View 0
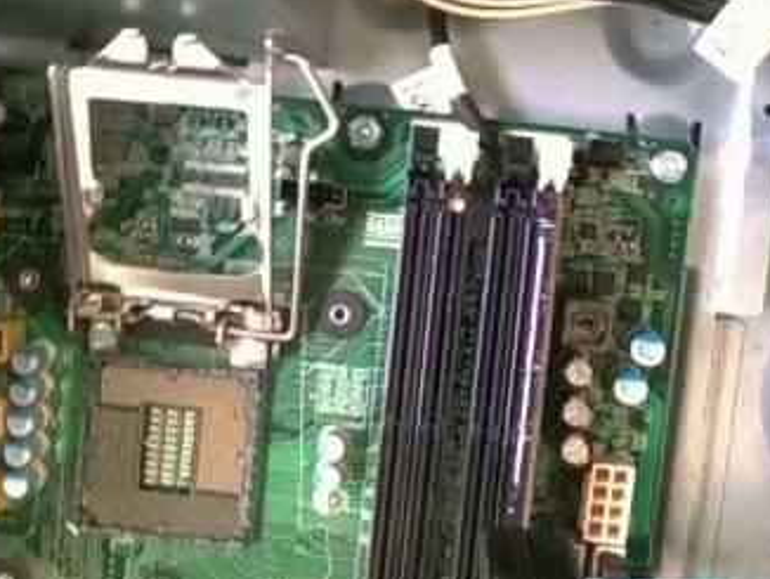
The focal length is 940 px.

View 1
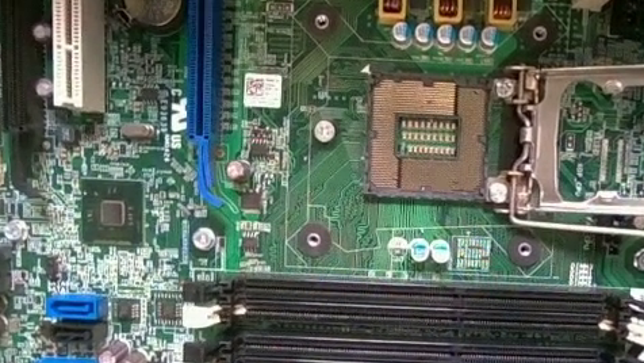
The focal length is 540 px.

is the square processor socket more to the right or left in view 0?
left
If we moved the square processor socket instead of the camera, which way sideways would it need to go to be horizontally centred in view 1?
left
